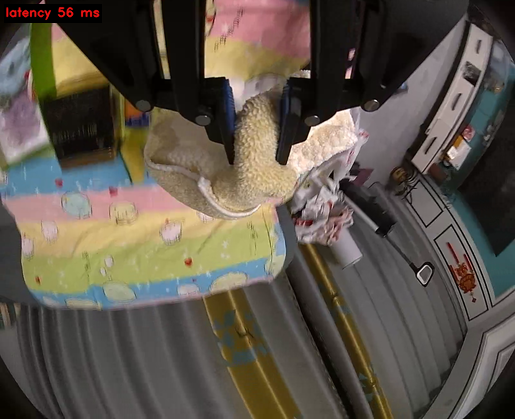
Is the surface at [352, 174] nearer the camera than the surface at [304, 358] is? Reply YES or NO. NO
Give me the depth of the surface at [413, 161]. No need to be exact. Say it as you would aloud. One hundred fifty-five centimetres
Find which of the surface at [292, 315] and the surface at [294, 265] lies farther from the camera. The surface at [294, 265]
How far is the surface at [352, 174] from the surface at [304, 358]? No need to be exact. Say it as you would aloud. One hundred thirty-one centimetres
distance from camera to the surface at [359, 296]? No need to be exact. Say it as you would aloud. One hundred ten centimetres
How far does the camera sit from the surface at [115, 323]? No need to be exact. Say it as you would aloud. Sixty-six centimetres
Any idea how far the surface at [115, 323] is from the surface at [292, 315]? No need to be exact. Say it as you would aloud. Ninety-two centimetres
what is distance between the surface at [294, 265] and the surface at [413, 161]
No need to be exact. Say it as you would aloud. One hundred seventy centimetres
